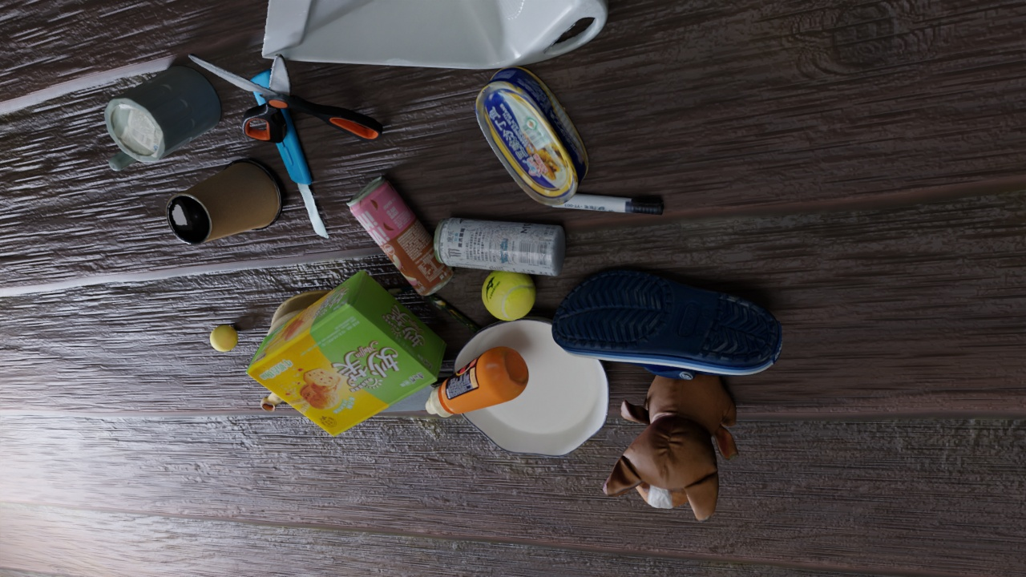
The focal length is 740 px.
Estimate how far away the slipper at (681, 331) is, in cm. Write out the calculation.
Opposite edges: (561, 301), (779, 355)
Actual span across the line of sight: about 25.4 cm
Span in pixels = sqrt((779 - 561)^2 + (355 - 301)^2) = 225 px
Depth = focal length * actual span / span in pixels = 740 * 25.4 / 225 = 83.5 cm
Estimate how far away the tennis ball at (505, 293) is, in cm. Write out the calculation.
Opposite edges: (481, 296), (536, 296)
Actual span across the line of sight: about 6.5 cm
Span in pixels = 536 - 481 = 55 px
Depth = focal length * actual span / span in pixels = 740 * 6.5 / 55 = 87.5 cm
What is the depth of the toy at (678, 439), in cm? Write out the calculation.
Opposite edges: (698, 374), (698, 520)
Actual span across the line of sight: about 16.9 cm
Span in pixels = 520 - 374 = 146 px
Depth = focal length * actual span / span in pixels = 740 * 16.9 / 146 = 85.7 cm
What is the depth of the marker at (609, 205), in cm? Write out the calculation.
Opposite edges: (553, 206), (663, 211)
Actual span across the line of sight: about 12.0 cm
Span in pixels = sqrt((663 - 553)^2 + (211 - 206)^2) = 110 px
Depth = focal length * actual span / span in pixels = 740 * 12.0 / 110 = 80.7 cm
